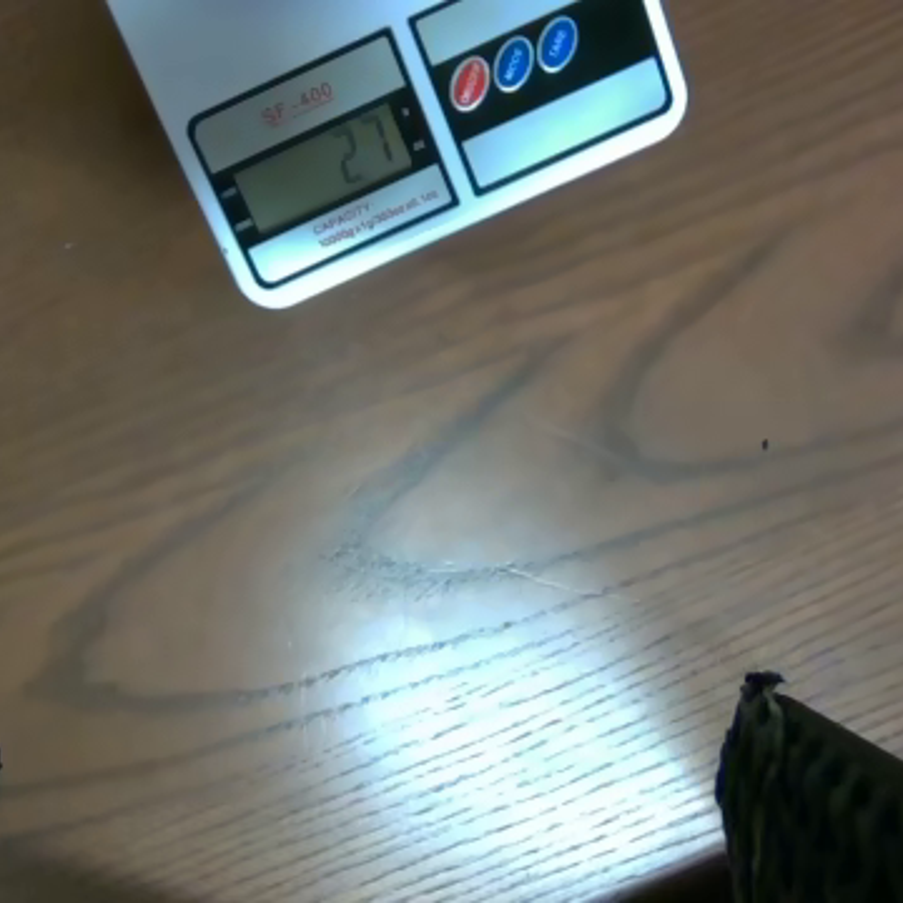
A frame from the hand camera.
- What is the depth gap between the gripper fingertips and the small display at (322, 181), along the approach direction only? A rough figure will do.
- 188 mm.
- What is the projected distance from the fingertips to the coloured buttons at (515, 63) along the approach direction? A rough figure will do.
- 199 mm.
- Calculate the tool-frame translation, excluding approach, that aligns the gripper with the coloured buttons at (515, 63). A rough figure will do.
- 45 mm to the right / 70 mm up.
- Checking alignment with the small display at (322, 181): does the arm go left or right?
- Left.
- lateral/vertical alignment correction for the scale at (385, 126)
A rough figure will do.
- 6 mm to the right / 52 mm up.
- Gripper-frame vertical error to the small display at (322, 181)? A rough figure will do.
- 37 mm up.
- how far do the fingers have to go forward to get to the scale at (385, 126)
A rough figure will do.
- 193 mm.
